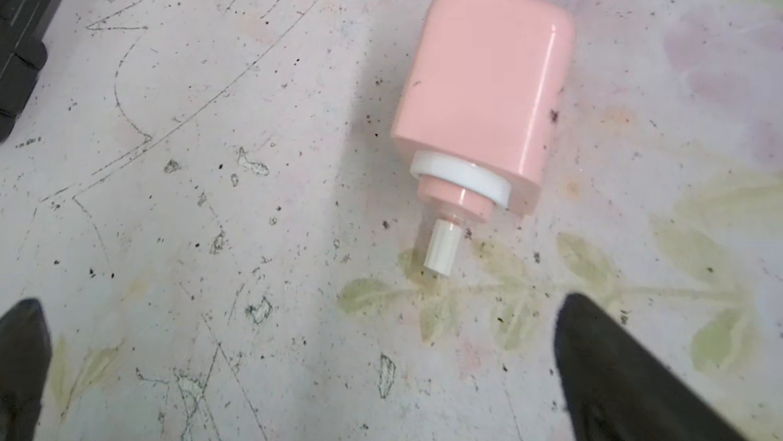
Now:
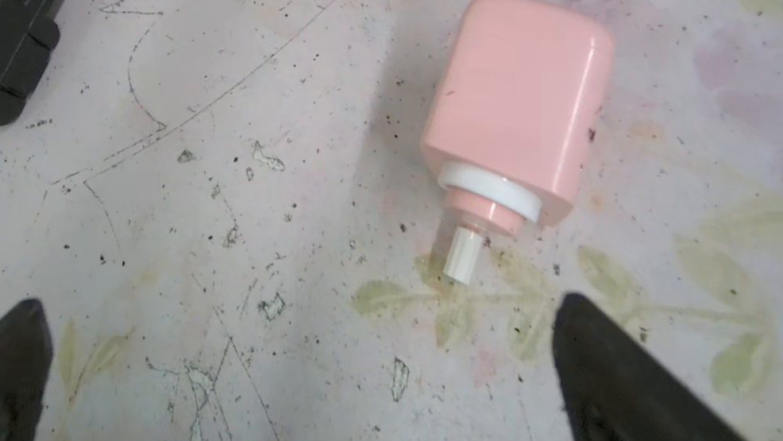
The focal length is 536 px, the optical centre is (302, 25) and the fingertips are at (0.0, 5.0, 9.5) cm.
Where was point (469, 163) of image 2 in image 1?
[438, 151]
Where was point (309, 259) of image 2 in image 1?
[294, 261]
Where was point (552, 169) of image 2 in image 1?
[518, 151]
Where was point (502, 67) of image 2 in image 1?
[466, 56]
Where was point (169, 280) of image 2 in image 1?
[157, 290]
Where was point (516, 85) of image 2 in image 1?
[480, 72]
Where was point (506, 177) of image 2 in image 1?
[474, 162]
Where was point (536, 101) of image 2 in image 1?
[500, 86]
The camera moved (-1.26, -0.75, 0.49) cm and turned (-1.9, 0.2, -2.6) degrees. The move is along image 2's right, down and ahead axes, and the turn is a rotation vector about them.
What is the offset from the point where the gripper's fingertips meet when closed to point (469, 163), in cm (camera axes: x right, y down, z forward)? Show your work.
Match in image 1: (438, 151)
Lens distortion: small
With the camera's turn undone = (438, 151) rotated by (1.9, -0.2, 2.6) degrees = (430, 138)
Parallax in x = 430 - 469 = -39 px
Pixels from centre = 430 - 302 = 128 px
Depth = (focal length * move right - pixels from centre * move ahead) / parallax = (536 * (-1.26) - 128 * 0.49) / (-39) = (-675.36 - 62.72) / (-39) = -738.08 / (-39) = 18.9 cm
Right of the camera: about 5.9 cm
Down from the camera: about 4.6 cm
Offset = (right, down, depth) - fingertips = (5.9, 4.6, 18.9) - (0.0, 5.0, 9.5) = (5.9, -0.4, 9.4) cm
Between the fingers? no
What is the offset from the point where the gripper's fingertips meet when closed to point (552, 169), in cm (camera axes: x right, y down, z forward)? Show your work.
Match in image 1: (518, 151)
Lens distortion: small
With the camera's turn undone = (518, 151) rotated by (1.9, -0.2, 2.6) degrees = (509, 142)
Parallax in x = 509 - 552 = -43 px
Pixels from centre = 509 - 302 = 207 px
Depth = (focal length * move right - pixels from centre * move ahead) / parallax = (536 * (-1.26) - 207 * 0.49) / (-43) = (-675.36 - 101.43) / (-43) = -776.79 / (-43) = 18.1 cm
Right of the camera: about 8.4 cm
Down from the camera: about 4.6 cm
Offset = (right, down, depth) - fingertips = (8.4, 4.6, 18.1) - (0.0, 5.0, 9.5) = (8.4, -0.4, 8.6) cm
Between the fingers? no
